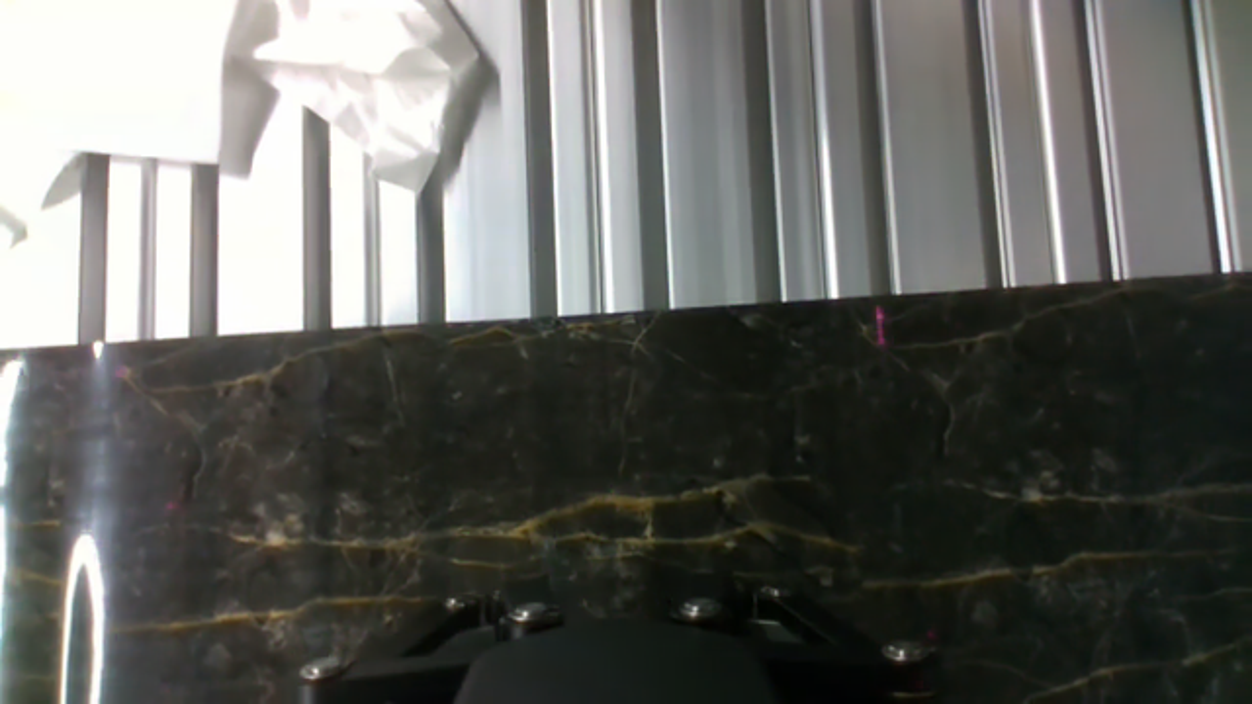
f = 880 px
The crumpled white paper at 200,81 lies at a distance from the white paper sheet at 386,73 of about 0.065 metres.
